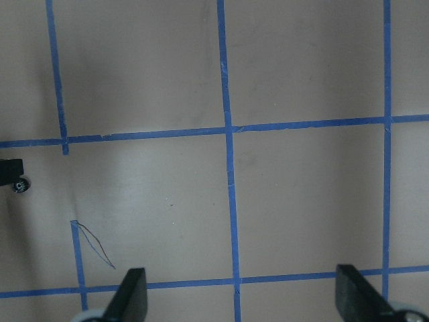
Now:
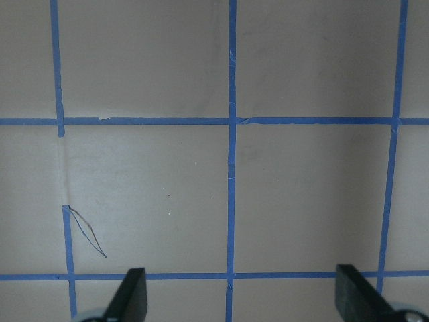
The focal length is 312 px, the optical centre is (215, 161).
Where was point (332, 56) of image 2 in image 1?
[321, 61]
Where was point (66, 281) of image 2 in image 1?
[78, 294]
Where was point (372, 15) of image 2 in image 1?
[357, 19]
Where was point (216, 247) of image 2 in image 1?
[220, 254]
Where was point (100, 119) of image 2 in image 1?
[102, 136]
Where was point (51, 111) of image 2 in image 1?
[56, 131]
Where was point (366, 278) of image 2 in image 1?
[370, 276]
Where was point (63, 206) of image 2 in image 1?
[71, 222]
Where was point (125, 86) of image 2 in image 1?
[124, 103]
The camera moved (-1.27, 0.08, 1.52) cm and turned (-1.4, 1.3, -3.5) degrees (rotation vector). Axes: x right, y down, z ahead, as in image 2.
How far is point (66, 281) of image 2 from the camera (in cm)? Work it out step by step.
Same point in image 1: (78, 294)
Lens distortion: small
Without the rotation = (78, 294) rotated by (1.4, -1.3, 3.5) degrees = (63, 278)
Shift in x = 63 - 66 = -3 px, too small to triangulate
Depth by eye ≈ 48.4 cm
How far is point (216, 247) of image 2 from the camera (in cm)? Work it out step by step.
Same point in image 1: (220, 254)
Lens distortion: small
Without the rotation = (220, 254) rotated by (1.4, -1.3, 3.5) degrees = (207, 246)
Shift in x = 207 - 216 = -9 px, too small to triangulate
Depth by eye ≈ 48.1 cm
